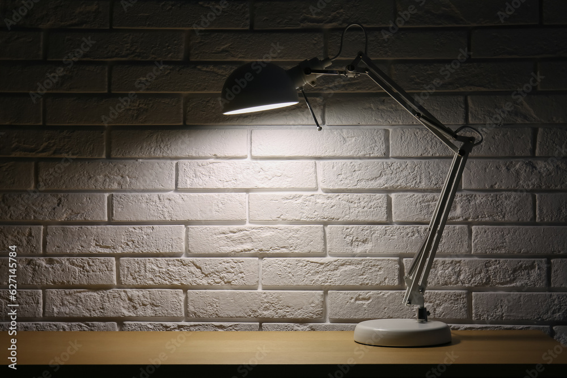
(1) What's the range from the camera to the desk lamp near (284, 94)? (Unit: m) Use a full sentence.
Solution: The z-distance from the camera to the desk lamp near (284, 94) is 1.063 m.
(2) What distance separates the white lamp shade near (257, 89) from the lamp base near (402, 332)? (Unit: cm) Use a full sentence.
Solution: The estimated distance from the lamp base near (402, 332) to the white lamp shade near (257, 89) is 46.7 cm.
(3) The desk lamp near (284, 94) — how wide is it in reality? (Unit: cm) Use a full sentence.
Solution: The breadth of the desk lamp near (284, 94) is about 41.3 cm.
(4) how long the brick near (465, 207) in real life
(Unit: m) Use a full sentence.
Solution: At full length, the brick near (465, 207) measures close to 0.270 m.
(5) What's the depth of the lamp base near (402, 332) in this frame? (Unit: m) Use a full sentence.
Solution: The distance between the lens and the lamp base near (402, 332) is 1.108 m.
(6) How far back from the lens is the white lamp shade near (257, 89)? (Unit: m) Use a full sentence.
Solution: The z-distance from the camera to the white lamp shade near (257, 89) is 1.056 m.
